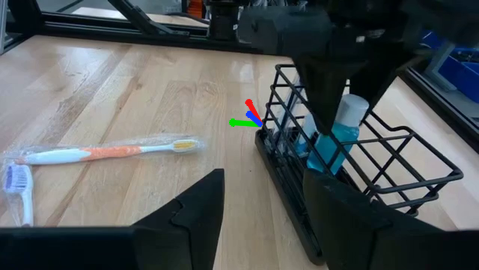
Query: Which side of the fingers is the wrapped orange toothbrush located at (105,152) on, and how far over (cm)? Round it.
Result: Seen from the wrist camera, the wrapped orange toothbrush located at (105,152) is offset from the fingertips by 16 cm to the left.
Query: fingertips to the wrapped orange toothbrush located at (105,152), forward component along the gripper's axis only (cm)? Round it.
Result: The remaining forward travel before the fingers are even with the wrapped orange toothbrush located at (105,152) is 14 cm.
